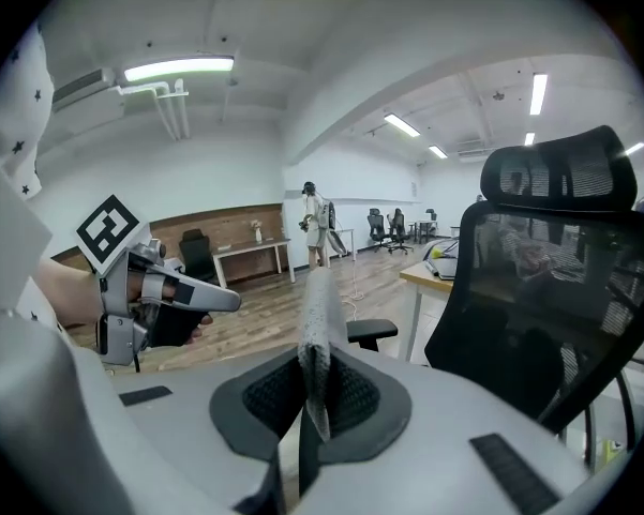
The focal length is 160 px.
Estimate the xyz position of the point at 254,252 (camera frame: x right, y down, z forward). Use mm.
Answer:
(-1279, -107, 2924)

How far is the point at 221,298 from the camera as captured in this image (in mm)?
155

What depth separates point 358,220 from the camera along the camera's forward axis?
163.33 inches

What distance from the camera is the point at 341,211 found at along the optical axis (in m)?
3.785

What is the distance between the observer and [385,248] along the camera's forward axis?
4555 millimetres

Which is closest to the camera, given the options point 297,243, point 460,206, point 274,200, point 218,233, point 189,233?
point 189,233

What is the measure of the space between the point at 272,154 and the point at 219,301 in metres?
3.319

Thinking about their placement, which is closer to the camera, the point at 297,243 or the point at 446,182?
the point at 297,243

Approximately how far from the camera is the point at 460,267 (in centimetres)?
39.0

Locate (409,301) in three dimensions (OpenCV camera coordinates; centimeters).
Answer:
(35.5, 17.5, 59.4)

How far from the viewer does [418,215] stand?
5.637 meters

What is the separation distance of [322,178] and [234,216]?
1.964 meters

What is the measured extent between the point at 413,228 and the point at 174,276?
587.1cm

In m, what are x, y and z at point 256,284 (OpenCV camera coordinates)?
(-1.152, 0.469, 2.699)

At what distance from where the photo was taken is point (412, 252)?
3.899 metres

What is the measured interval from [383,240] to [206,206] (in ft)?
13.865

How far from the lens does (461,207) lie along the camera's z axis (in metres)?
4.186

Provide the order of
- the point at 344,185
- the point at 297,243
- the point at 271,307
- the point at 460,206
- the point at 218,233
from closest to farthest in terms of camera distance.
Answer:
the point at 271,307
the point at 218,233
the point at 297,243
the point at 344,185
the point at 460,206

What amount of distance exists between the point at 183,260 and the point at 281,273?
1.792 metres

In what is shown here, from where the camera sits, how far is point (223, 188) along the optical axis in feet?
7.758

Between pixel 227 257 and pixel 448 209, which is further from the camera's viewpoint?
pixel 448 209

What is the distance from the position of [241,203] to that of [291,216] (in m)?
0.973
